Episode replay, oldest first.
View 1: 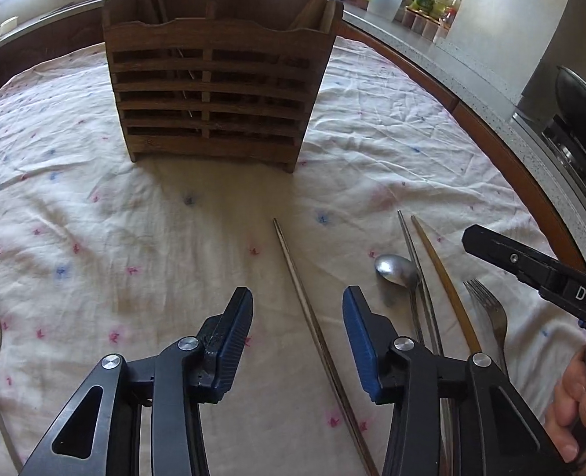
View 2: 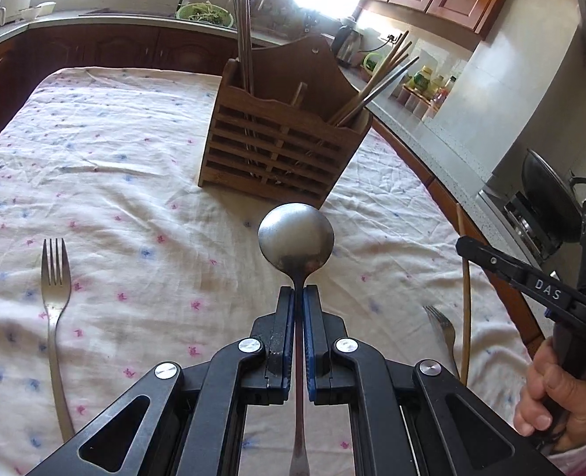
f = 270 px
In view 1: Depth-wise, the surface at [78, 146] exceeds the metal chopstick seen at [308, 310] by 1 inch.
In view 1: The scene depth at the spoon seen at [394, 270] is 7 inches.
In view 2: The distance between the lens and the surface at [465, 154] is 31 inches.
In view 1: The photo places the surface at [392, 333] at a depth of 3 inches.
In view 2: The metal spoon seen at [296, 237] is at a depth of 5 inches.
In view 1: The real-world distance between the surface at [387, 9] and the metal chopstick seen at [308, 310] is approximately 42 inches.
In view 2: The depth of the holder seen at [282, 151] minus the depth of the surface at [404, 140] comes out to -16 inches.
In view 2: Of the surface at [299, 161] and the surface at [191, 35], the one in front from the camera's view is the surface at [299, 161].
